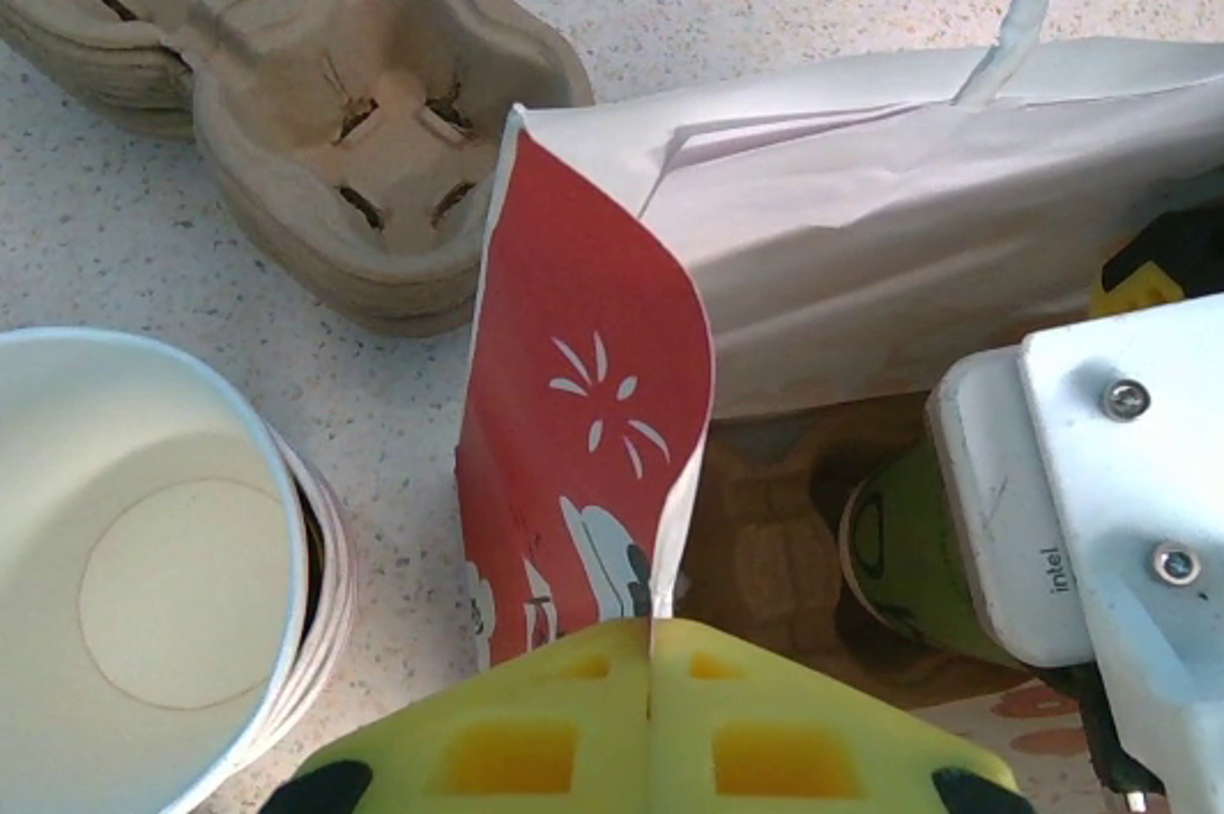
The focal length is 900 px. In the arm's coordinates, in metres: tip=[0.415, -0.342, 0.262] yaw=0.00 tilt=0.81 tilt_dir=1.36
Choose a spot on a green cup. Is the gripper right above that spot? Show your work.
Green cup: at (909, 559)
Going straight down, the gripper lands at: (505, 639)
Error right in the image ~ 0.108 m
Error up in the image ~ 0.023 m
Image right, in the arm's axes = (cos(yaw), sin(yaw)) = (cos(0.00), sin(0.00)) = (1.000, 0.000)
Image up, in the arm's axes = (-sin(yaw), cos(yaw)) = (0.000, 1.000)
Move = error right * image right + error up * image up = 0.108 * (1.000, 0.000) + 0.023 * (0.000, 1.000) = (0.108, 0.023) m
Goal = tip + move = (0.415, -0.342) + (0.108, 0.023) = (0.523, -0.319) m
Length of the move = sqrt(0.108**2 + 0.023**2) = 0.110 m
Lined up (within 0.02 m)? 0.110 >= 0.02, so no
